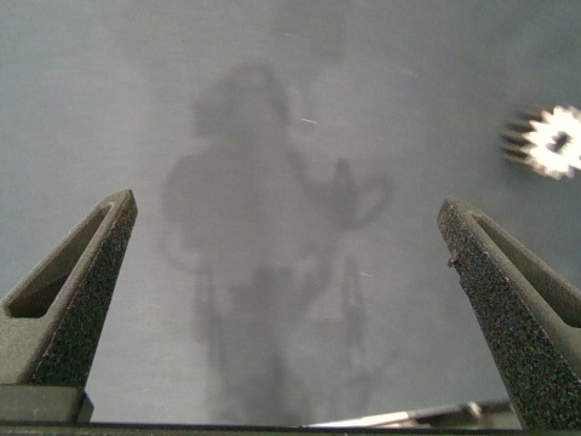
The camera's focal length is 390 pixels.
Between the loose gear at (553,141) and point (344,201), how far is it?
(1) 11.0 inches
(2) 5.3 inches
(2)
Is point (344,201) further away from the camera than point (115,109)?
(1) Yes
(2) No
(1)
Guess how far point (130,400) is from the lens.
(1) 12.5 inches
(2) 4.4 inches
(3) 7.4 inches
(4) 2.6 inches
(1)
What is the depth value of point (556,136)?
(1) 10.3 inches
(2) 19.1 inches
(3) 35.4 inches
(1)
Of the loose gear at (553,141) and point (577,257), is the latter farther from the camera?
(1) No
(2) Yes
(2)
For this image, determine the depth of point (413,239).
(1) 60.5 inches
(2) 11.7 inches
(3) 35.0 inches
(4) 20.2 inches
(2)
